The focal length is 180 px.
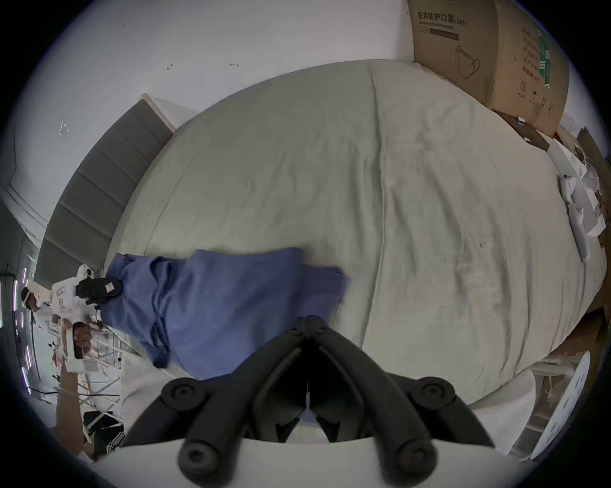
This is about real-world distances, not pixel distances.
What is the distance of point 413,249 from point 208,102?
1.230 m

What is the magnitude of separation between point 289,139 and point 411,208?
0.253m

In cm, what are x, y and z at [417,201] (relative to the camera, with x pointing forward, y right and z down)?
(18.9, 13.6, -5.2)

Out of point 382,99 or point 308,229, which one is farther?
point 382,99

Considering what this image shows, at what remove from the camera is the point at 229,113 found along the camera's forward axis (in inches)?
20.52

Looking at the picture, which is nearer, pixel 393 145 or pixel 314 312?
pixel 314 312

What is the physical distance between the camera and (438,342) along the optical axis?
0.126m

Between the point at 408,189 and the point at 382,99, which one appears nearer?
the point at 408,189

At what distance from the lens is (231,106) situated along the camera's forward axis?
56.8 centimetres

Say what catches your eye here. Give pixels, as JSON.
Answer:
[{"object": "shirt", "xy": [214, 303]}]

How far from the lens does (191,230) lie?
28.4cm

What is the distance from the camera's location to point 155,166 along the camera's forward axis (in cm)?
58.9

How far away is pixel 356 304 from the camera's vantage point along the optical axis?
0.542 feet

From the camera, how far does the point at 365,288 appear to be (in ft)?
0.555

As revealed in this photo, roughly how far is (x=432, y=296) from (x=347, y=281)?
9.0cm

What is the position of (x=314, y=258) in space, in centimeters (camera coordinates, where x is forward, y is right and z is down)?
(19.7, 1.0, 1.5)

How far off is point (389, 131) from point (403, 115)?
0.265 ft

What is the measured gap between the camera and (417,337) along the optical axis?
0.444ft
